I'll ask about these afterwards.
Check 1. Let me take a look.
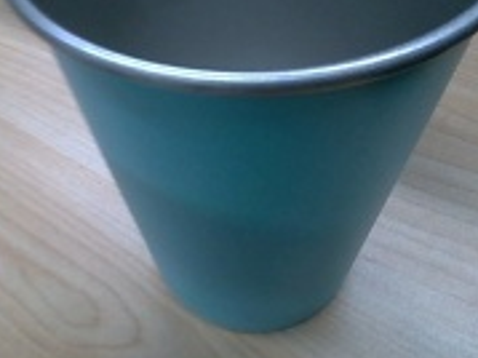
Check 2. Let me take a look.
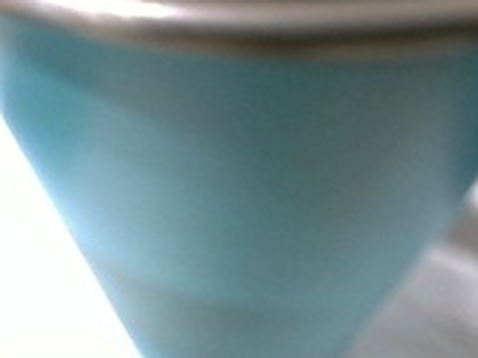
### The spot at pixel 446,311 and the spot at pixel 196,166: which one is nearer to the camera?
spot at pixel 196,166

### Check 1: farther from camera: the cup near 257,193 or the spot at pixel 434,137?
spot at pixel 434,137

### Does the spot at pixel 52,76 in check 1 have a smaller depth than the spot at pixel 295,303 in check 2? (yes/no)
No.

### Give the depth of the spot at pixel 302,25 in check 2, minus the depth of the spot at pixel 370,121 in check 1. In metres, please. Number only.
-0.052

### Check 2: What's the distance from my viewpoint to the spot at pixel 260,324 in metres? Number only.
0.095

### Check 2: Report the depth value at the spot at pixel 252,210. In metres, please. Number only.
0.063

